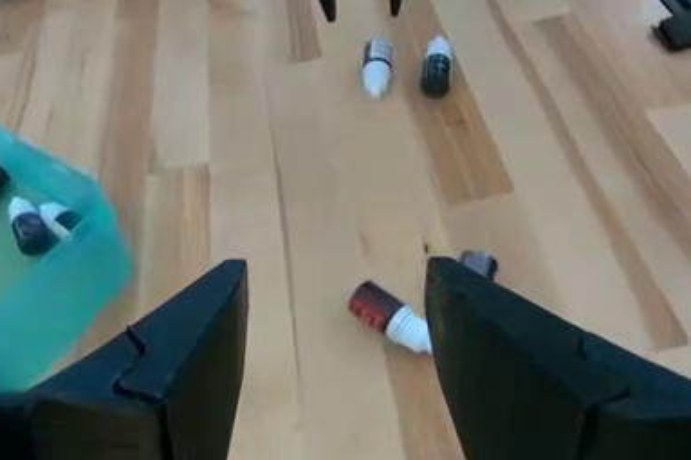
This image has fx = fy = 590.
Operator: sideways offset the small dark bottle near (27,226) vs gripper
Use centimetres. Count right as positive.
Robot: -17.3
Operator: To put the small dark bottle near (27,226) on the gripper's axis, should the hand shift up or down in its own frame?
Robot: down
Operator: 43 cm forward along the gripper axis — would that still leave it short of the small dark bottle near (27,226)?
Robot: no
